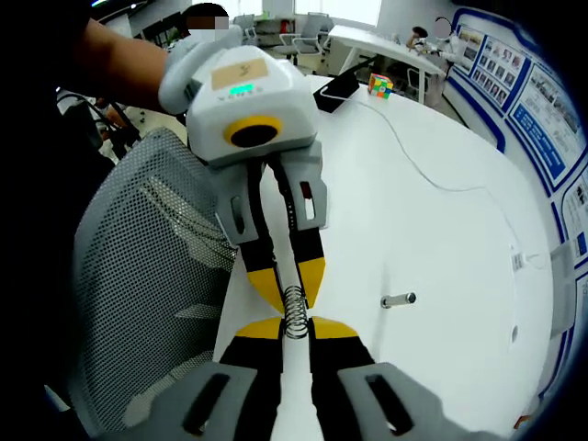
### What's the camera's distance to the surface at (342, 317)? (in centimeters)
20.3

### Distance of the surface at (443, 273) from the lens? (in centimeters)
22.4

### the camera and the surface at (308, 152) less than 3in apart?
Nope

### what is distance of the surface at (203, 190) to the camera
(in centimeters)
19.6

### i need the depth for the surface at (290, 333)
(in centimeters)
11.2

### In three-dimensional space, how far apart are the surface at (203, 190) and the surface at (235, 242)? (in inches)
4.1

